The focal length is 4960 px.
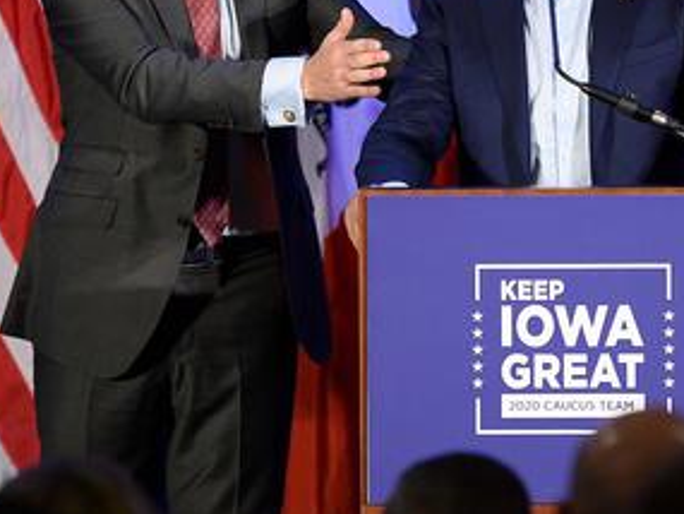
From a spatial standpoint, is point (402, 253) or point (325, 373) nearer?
point (402, 253)

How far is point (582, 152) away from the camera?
991 centimetres

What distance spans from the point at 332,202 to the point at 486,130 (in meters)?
2.81

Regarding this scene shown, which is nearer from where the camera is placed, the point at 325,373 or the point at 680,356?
the point at 680,356

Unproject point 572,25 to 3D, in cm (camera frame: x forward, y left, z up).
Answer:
(1012, -47, 47)

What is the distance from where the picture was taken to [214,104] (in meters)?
9.41

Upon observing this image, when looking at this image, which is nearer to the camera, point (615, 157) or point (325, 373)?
point (615, 157)

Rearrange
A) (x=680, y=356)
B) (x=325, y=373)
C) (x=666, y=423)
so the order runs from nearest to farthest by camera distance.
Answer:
(x=666, y=423), (x=680, y=356), (x=325, y=373)

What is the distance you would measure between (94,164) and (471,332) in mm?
1677

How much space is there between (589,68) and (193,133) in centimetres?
81

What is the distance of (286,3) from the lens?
1021 cm

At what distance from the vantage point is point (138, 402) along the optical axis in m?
9.91

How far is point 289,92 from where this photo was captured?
9.26 metres

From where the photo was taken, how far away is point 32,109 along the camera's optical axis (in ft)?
42.2

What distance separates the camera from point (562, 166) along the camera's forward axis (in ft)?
32.5

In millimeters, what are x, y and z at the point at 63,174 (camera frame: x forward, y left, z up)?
(10053, 563, 167)

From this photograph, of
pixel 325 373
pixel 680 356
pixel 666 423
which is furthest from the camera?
pixel 325 373

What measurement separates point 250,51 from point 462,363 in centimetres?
173

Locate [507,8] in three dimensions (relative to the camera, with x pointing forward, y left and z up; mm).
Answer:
(9983, -333, 500)

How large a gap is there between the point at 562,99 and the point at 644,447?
4016mm

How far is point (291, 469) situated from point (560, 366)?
14.6ft

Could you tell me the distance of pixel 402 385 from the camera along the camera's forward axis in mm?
8498

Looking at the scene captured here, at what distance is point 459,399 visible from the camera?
8473mm
